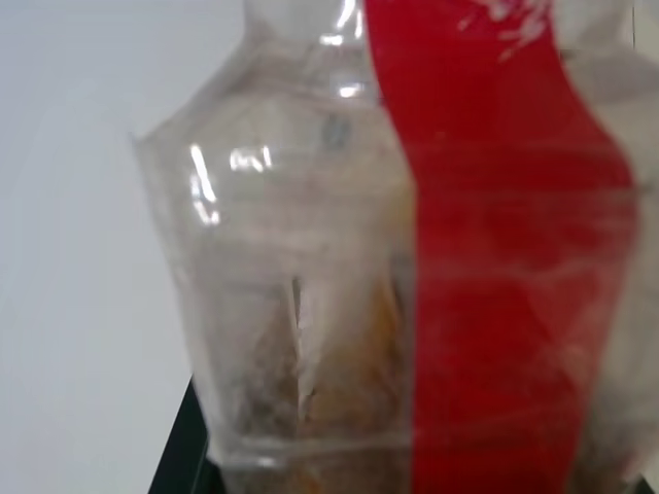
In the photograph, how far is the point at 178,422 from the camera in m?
0.071

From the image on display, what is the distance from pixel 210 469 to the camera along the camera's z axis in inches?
2.51
